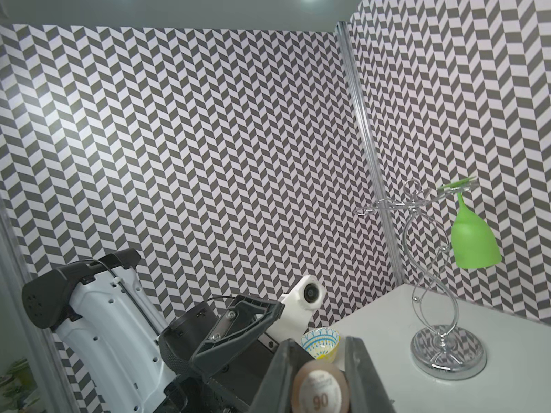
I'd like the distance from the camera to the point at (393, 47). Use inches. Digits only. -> 24.7
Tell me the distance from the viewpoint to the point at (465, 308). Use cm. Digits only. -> 56.2
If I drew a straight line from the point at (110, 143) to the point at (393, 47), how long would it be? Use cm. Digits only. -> 77.9
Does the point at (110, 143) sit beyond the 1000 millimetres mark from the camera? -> Nope
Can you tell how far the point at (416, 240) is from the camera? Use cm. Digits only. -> 71.6
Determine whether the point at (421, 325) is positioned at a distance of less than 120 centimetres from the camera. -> Yep
